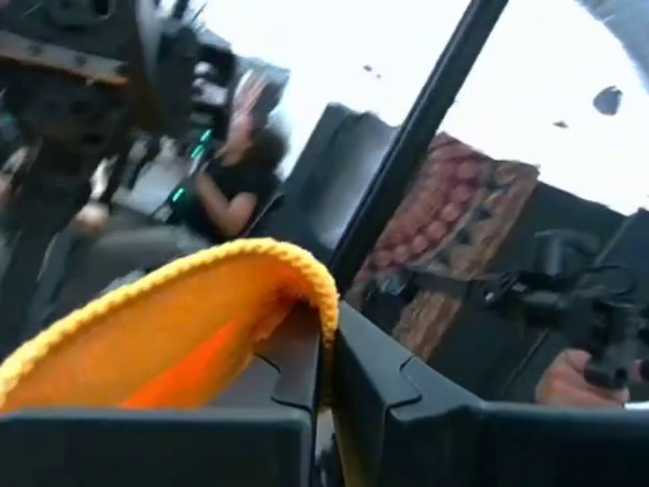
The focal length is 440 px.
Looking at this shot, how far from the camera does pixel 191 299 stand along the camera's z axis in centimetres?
9.7

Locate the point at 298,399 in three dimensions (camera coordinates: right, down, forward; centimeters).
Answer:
(-0.4, 2.2, 6.1)

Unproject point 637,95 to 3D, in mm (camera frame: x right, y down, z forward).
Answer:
(1848, -879, 2764)

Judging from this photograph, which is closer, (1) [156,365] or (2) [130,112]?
(1) [156,365]

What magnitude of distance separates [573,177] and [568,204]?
0.367 m

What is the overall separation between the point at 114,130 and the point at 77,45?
0.044 meters

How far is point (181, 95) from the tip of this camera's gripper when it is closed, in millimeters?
167

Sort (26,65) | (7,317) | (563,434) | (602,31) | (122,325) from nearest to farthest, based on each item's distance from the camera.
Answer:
1. (563,434)
2. (122,325)
3. (26,65)
4. (7,317)
5. (602,31)

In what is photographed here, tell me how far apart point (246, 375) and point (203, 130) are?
195 mm

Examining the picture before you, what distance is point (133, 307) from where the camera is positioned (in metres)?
0.093

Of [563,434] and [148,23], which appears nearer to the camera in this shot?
[563,434]

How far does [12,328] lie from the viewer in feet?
1.548

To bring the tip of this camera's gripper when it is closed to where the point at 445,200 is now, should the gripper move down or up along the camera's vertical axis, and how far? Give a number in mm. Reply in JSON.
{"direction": "up", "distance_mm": 284}

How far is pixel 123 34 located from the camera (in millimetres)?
212

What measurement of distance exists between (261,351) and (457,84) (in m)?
0.557

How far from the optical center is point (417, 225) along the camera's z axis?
9.485ft

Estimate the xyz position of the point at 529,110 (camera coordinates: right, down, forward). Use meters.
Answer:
(1.219, -0.798, 2.738)

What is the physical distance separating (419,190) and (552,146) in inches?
32.47

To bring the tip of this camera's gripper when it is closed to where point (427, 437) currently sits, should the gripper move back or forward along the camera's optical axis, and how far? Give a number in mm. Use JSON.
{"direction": "back", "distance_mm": 61}

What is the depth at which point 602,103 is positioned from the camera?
9.057 feet

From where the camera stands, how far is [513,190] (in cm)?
259.6

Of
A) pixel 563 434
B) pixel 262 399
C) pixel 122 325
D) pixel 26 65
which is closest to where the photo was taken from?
pixel 563 434

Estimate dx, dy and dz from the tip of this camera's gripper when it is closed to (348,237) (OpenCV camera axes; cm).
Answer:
(3.1, -2.8, 49.6)

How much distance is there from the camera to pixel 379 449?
0.211 feet

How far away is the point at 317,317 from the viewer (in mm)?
93

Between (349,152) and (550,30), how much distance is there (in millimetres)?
1501

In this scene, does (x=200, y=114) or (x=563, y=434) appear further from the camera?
(x=200, y=114)
